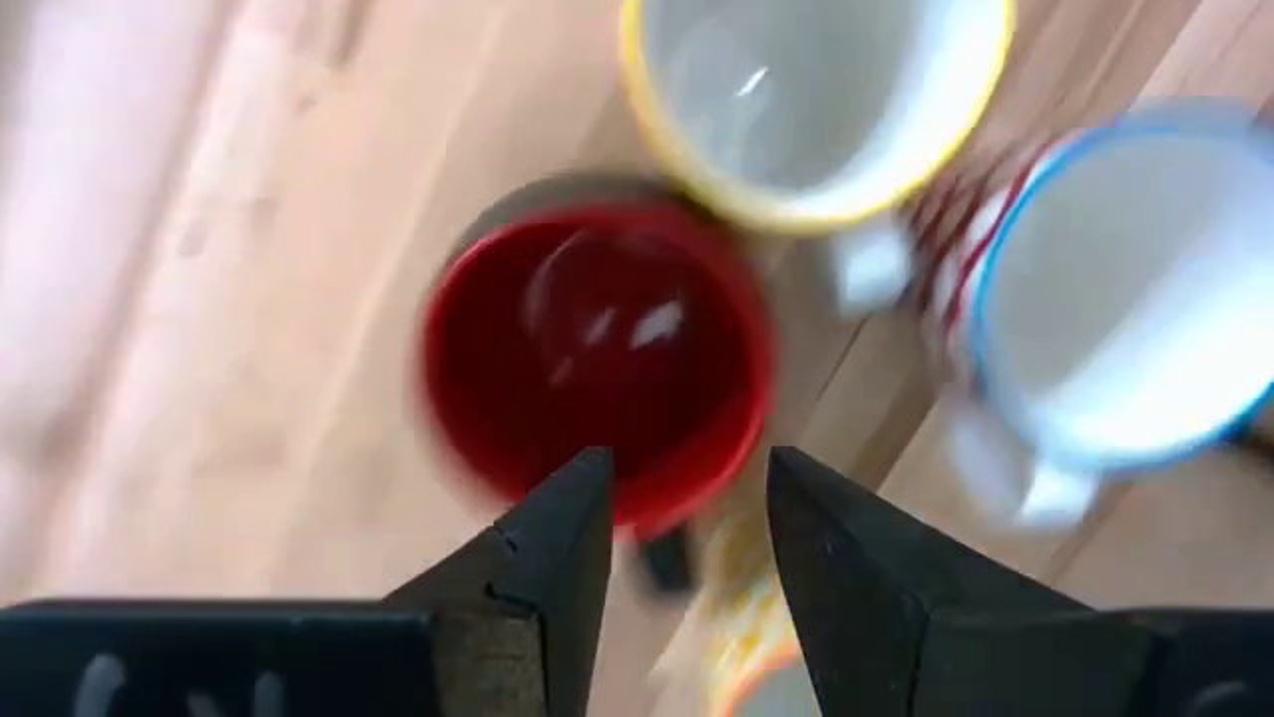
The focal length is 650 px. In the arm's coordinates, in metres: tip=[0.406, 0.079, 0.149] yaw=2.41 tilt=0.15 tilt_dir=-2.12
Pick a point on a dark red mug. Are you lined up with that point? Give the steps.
Dark red mug: pixel (596, 359)
Where the gripper would land: (678, 336)
Error right in the picture ≈ -0.033 m
Error up in the picture ≈ -0.010 m
Picture right, in the arm's axes = (cos(yaw), sin(yaw)) = (cos(2.41), sin(2.41)) = (-0.744, 0.668)
Picture up, in the arm's axes = (-sin(yaw), cos(yaw)) = (-0.668, -0.744)
Move = error right × picture right + error up × picture up = -0.033 × (-0.744, 0.668) + (-0.010) × (-0.668, -0.744) = (0.031, -0.015) m
Target = tip + move = (0.406, 0.079) + (0.031, -0.015) = (0.437, 0.064) m
Distance to move = √(0.031² + (-0.015)²) = 0.034 m
Lined up (within 0.02 m)? 0.034 ≥ 0.02, so no
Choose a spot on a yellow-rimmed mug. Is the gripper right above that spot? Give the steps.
Yellow-rimmed mug: pixel (815, 100)
Where the gripper would land: (678, 336)
Error right in the picture ≈ 0.051 m
Error up in the picture ≈ 0.089 m
Picture right, in the arm's axes = (cos(yaw), sin(yaw)) = (cos(2.41), sin(2.41)) = (-0.744, 0.668)
Picture up, in the arm's axes = (-sin(yaw), cos(yaw)) = (-0.668, -0.744)
Move = error right × picture right + error up × picture up = 0.051 × (-0.744, 0.668) + 0.089 × (-0.668, -0.744) = (-0.097, -0.032) m
Target = tip + move = (0.406, 0.079) + (-0.097, -0.032) = (0.309, 0.047) m
Distance to move = √((-0.097)² + (-0.032)²) = 0.102 m
Lined up (within 0.02 m)? 0.102 ≥ 0.02, so no
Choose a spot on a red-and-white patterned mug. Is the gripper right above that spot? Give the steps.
Red-and-white patterned mug: pixel (1125, 279)
Where the gripper would land: (678, 336)
Error right in the picture ≈ 0.119 m
Error up in the picture ≈ 0.028 m
Picture right, in the arm's axes = (cos(yaw), sin(yaw)) = (cos(2.41), sin(2.41)) = (-0.744, 0.668)
Picture up, in the arm's axes = (-sin(yaw), cos(yaw)) = (-0.668, -0.744)
Move = error right × picture right + error up × picture up = 0.119 × (-0.744, 0.668) + 0.028 × (-0.668, -0.744) = (-0.107, 0.059) m
Target = tip + move = (0.406, 0.079) + (-0.107, 0.059) = (0.299, 0.138) m
Distance to move = √((-0.107)² + 0.059²) = 0.122 m
Lined up (within 0.02 m)? 0.122 ≥ 0.02, so no
